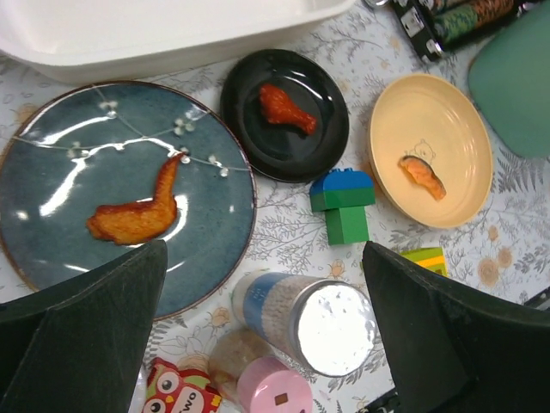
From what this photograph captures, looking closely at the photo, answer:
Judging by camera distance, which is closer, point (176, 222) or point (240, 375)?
point (240, 375)

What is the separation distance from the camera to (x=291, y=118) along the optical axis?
14.12 inches

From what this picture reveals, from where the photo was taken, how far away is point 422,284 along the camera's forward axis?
95 mm

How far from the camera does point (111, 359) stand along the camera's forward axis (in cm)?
9.9

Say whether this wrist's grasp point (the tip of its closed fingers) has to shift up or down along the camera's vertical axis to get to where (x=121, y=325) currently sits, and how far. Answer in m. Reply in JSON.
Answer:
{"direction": "down", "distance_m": 0.019}

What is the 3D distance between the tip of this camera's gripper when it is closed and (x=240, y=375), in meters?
0.15

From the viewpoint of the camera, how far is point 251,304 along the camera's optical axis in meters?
0.28

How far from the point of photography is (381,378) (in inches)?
14.94

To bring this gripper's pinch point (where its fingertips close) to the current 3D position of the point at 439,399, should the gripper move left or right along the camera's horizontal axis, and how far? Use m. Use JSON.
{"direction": "right", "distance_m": 0.045}

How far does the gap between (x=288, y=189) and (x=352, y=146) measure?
0.342 feet

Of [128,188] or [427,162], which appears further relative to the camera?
[427,162]

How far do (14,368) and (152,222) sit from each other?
235 millimetres

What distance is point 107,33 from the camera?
0.32 meters

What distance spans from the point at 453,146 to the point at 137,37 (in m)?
0.42

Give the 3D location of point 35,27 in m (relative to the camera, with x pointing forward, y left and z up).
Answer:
(0.301, 0.210, 0.165)

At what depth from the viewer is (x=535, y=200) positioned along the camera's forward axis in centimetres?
51.4

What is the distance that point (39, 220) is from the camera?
0.27 m

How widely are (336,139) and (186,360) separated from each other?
0.28 meters

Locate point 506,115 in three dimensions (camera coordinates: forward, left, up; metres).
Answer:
(0.461, -0.330, 0.130)

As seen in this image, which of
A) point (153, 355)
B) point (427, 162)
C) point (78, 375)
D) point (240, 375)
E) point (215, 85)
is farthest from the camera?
point (427, 162)

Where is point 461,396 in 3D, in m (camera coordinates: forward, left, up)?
(0.075, -0.044, -0.042)

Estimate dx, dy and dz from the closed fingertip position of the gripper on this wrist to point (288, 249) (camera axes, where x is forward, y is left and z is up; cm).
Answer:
(21.2, -2.3, -2.5)

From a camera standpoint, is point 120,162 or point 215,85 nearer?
point 120,162

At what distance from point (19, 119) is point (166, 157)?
127mm

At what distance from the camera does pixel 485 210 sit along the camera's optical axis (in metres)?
0.47

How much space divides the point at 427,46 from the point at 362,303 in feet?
1.27

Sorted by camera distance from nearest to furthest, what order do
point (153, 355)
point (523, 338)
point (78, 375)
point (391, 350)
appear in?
point (523, 338)
point (78, 375)
point (391, 350)
point (153, 355)
